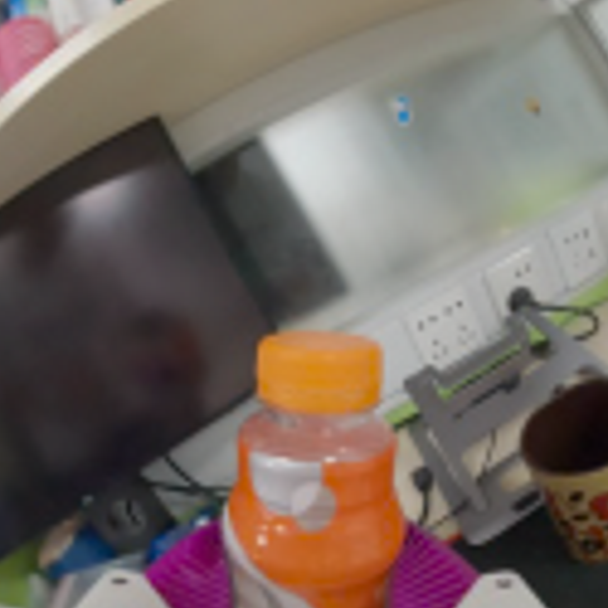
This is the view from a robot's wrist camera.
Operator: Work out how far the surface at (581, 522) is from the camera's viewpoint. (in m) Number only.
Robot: 0.183
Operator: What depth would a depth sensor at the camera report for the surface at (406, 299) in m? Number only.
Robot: 0.506
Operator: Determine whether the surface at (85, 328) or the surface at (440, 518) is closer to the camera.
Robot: surface at (440, 518)
